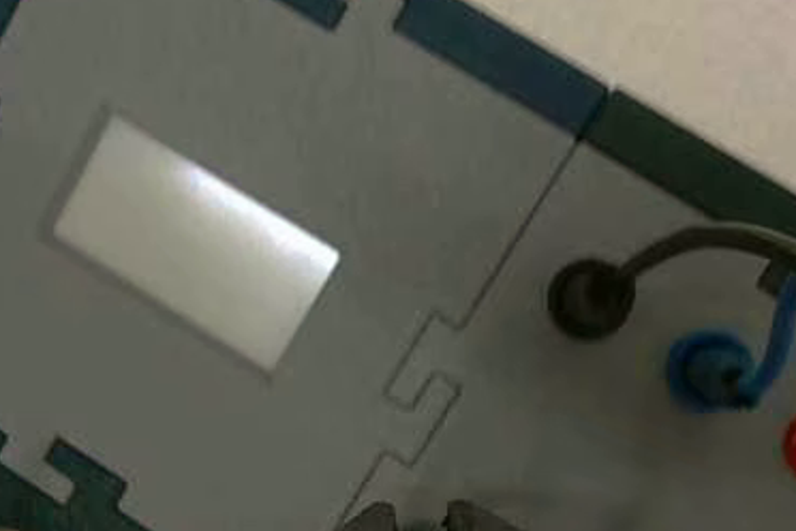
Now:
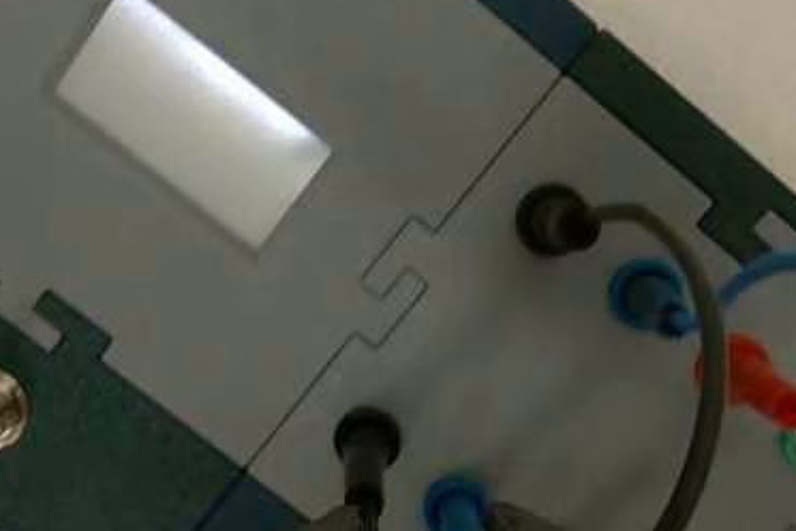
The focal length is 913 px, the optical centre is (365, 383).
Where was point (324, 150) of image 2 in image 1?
[331, 256]
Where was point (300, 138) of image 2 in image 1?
[305, 247]
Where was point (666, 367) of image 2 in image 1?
[745, 448]
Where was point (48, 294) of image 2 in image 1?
[58, 442]
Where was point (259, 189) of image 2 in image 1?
[268, 306]
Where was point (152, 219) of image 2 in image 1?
[159, 351]
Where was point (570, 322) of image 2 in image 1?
[627, 411]
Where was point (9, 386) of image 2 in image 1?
out of view
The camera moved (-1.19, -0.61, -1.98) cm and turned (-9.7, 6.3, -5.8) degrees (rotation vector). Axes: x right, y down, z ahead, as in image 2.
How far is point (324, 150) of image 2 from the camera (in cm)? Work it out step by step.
Same point in image 1: (331, 256)
Lens distortion: small
With the camera's turn undone = (331, 256) rotated by (9.7, -6.3, 5.8) degrees = (248, 83)
Parallax in x = 248 - 324 = -76 px
Pixels from centre = 248 - 365 = -117 px
Depth = (focal length * move right - pixels from centre * move ahead) / parallax = (913 * (-1.19) - (-117) * (-1.98)) / (-76) = (-1086.47 - 231.66) / (-76) = -1318.13 / (-76) = 17.3 cm
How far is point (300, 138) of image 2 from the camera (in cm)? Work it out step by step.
Same point in image 1: (305, 247)
Lens distortion: small
With the camera's turn undone = (305, 247) rotated by (9.7, -6.3, 5.8) degrees = (221, 69)
Parallax in x = 221 - 300 = -79 px
Pixels from centre = 221 - 365 = -144 px
Depth = (focal length * move right - pixels from centre * move ahead) / parallax = (913 * (-1.19) - (-144) * (-1.98)) / (-79) = (-1086.47 - 285.12) / (-79) = -1371.59 / (-79) = 17.4 cm
